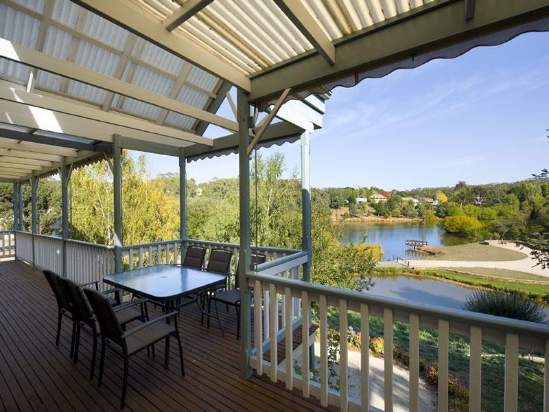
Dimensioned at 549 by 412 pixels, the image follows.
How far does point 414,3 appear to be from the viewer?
1.58m

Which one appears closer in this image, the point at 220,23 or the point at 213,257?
the point at 220,23

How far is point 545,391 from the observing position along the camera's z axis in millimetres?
1290

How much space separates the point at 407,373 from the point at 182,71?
8.01 metres

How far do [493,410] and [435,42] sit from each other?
6800mm

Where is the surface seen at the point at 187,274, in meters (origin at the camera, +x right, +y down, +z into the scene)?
(-1.20, 0.94, 3.58)

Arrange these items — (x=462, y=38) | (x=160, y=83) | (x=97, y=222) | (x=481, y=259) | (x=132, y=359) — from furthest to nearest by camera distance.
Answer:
(x=97, y=222), (x=481, y=259), (x=160, y=83), (x=132, y=359), (x=462, y=38)

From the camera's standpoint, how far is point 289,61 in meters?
2.20

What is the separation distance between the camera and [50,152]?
5117mm

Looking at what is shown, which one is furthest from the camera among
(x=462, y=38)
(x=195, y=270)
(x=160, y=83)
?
(x=160, y=83)

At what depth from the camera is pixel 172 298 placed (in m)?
2.68

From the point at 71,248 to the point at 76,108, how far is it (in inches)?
144

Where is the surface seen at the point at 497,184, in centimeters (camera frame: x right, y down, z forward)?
(539, -52, 630)

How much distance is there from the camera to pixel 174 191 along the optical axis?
12484 millimetres

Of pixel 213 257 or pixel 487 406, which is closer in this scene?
pixel 213 257

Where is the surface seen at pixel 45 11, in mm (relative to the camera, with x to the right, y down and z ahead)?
(-2935, -2495, 3336)

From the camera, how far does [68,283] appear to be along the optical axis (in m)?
2.53

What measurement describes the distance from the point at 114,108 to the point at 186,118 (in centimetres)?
133

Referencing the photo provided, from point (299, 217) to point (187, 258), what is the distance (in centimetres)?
847

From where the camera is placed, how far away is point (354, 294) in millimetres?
1809

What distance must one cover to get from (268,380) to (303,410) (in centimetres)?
48

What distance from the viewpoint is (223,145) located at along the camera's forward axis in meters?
4.93

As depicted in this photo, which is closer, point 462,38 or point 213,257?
point 462,38
